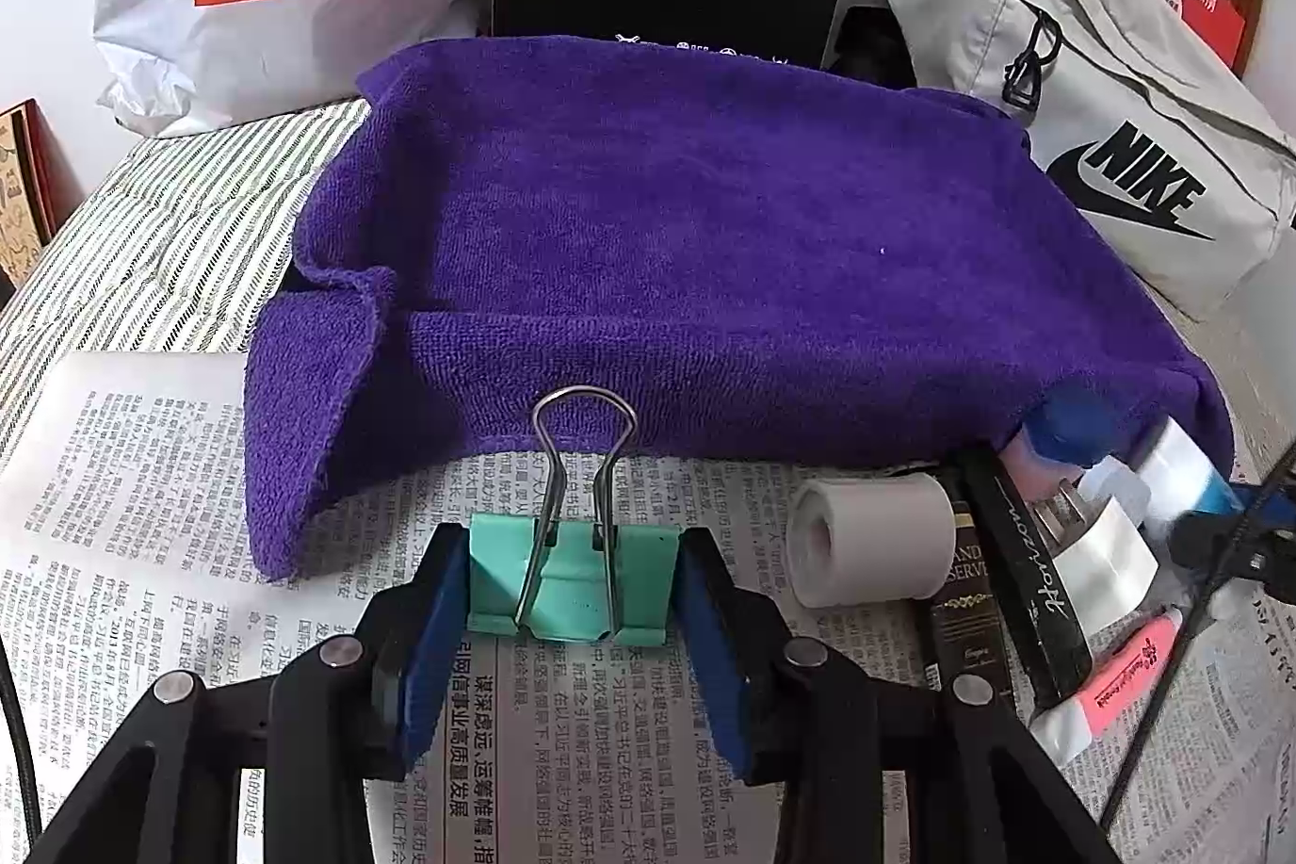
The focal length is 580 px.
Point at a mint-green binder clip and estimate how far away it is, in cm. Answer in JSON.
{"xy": [576, 580], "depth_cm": 10.9}
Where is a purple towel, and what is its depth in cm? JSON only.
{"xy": [801, 266], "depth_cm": 18.8}
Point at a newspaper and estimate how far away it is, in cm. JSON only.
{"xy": [572, 819], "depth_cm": 8.8}
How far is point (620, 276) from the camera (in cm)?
17.8
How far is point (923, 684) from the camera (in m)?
0.104
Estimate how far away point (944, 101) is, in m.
0.258
